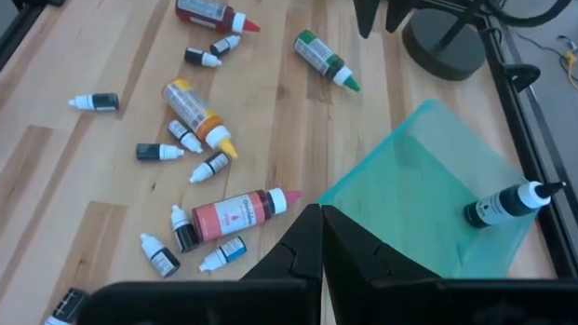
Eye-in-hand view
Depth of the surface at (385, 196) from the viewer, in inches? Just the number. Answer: 15.5
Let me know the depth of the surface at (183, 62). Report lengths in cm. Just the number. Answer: 41.2
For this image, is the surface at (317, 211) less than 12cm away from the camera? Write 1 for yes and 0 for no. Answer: 1
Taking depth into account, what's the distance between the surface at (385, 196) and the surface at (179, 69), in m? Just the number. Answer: 0.322
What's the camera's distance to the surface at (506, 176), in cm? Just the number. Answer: 38.3
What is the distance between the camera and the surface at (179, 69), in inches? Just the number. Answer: 16.0
